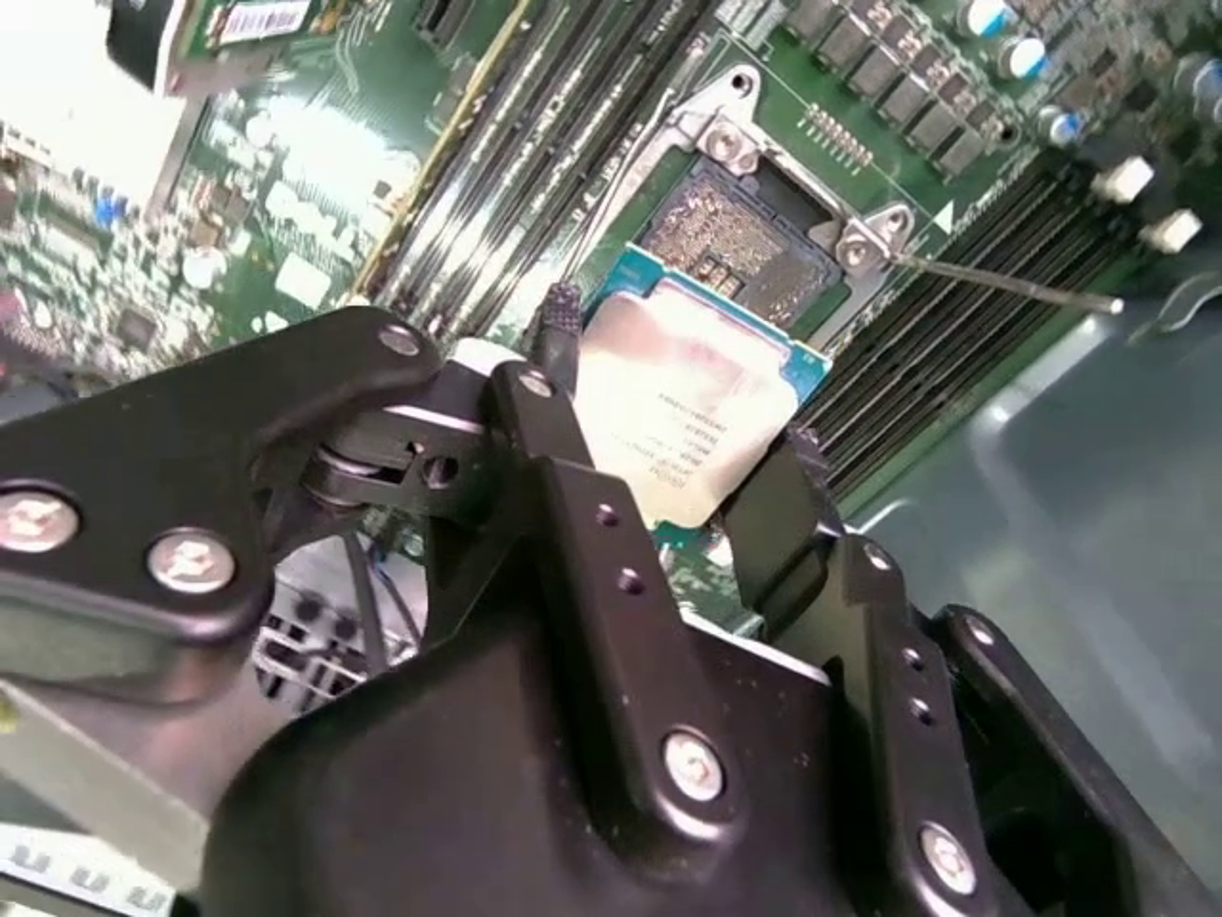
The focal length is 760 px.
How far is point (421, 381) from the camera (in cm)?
10.1
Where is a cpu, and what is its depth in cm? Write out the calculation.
Position in the image: (697, 409)
Edges: (580, 337), (760, 456)
Size in pixels = sqrt((760 - 580)^2 + (456 - 337)^2) = 216 px
Actual size ≈ 4.2 cm
Depth = focal length * actual size / size in pixels = 760 * 4.2 / 216 = 14.8 cm
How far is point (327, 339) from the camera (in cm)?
9.7
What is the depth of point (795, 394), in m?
0.143
